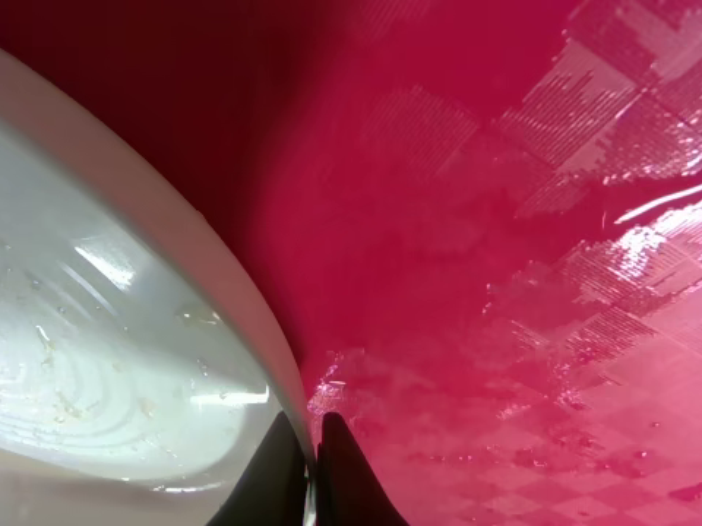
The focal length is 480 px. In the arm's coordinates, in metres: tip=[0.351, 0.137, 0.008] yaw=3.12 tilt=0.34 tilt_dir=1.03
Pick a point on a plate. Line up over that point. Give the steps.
Plate: pixel (22, 322)
Spot straight below the gripper: (320, 373)
Offset right in the picture: about -0.064 m
Offset up in the picture: about 0.012 m
Picture right, in the arm's axes = (cos(yaw), sin(yaw)) = (cos(3.12), sin(3.12)) = (-1.000, 0.022)
Picture up, in the arm's axes = (-sin(yaw), cos(yaw)) = (-0.022, -1.000)
Move = offset right * picture right + offset up * picture up = -0.064 * (-1.000, 0.022) + 0.012 * (-0.022, -1.000) = (0.064, -0.013) m
Target = tip + move = (0.351, 0.137) + (0.064, -0.013) = (0.415, 0.124) m
Length of the move = sqrt(0.064^2 + (-0.013)^2) = 0.065 m
Lined up before the move (within 0.02 m)? 0.065 >= 0.02, so no
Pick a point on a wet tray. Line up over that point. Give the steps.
Wet tray: pixel (547, 219)
Spot straight below the gripper: (320, 373)
Offset right in the picture: about 0.034 m
Offset up in the picture: about 0.048 m
Picture right, in the arm's axes = (cos(yaw), sin(yaw)) = (cos(3.12), sin(3.12)) = (-1.000, 0.022)
Picture up, in the arm's axes = (-sin(yaw), cos(yaw)) = (-0.022, -1.000)
Move = offset right * picture right + offset up * picture up = 0.034 * (-1.000, 0.022) + 0.048 * (-0.022, -1.000) = (-0.035, -0.047) m
Target = tip + move = (0.351, 0.137) + (-0.035, -0.047) = (0.316, 0.090) m
Length of the move = sqrt((-0.035)^2 + (-0.047)^2) = 0.059 m
Lined up before the move (within 0.02 m)? 0.059 >= 0.02, so no
